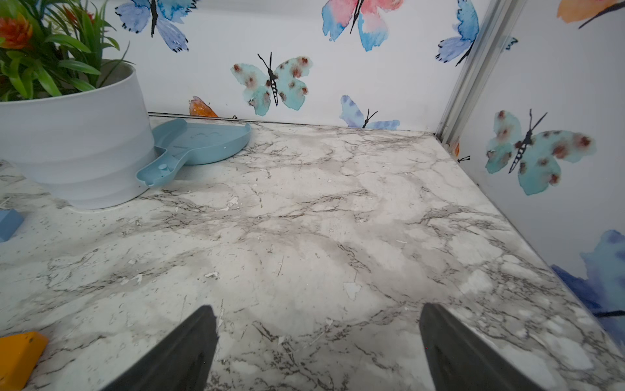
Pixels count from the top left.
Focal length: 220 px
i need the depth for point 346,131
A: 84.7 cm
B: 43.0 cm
B
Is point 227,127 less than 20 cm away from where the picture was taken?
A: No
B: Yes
A
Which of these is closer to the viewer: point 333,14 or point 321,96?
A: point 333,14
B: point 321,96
A
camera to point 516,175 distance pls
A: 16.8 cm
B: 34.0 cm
B
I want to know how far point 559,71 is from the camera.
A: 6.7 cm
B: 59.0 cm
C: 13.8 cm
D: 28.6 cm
D
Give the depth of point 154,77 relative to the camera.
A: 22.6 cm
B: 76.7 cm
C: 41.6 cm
C
